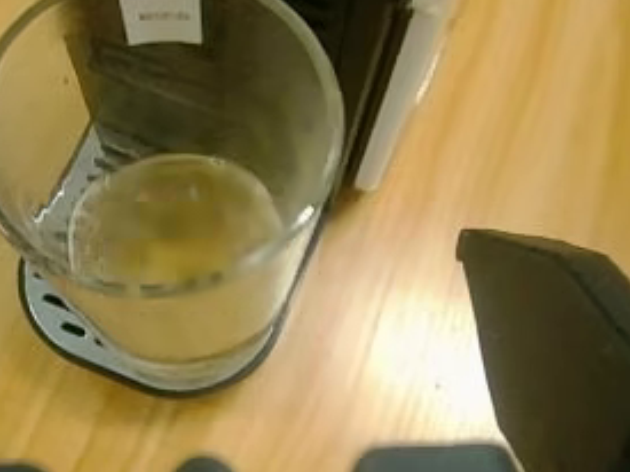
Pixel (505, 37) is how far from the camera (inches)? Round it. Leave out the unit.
11
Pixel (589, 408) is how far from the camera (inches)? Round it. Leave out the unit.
4
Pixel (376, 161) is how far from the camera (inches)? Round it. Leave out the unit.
9
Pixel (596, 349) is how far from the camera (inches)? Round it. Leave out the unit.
3
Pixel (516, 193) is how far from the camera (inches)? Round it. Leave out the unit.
10
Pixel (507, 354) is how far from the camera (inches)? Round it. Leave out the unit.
4
